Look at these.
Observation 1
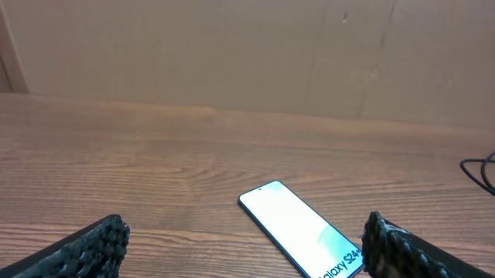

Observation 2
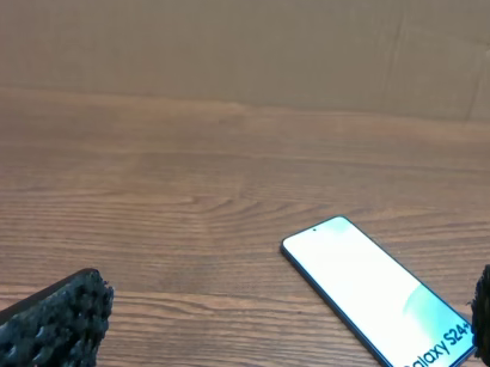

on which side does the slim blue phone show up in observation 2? Right
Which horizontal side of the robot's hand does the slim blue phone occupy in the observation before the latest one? Right
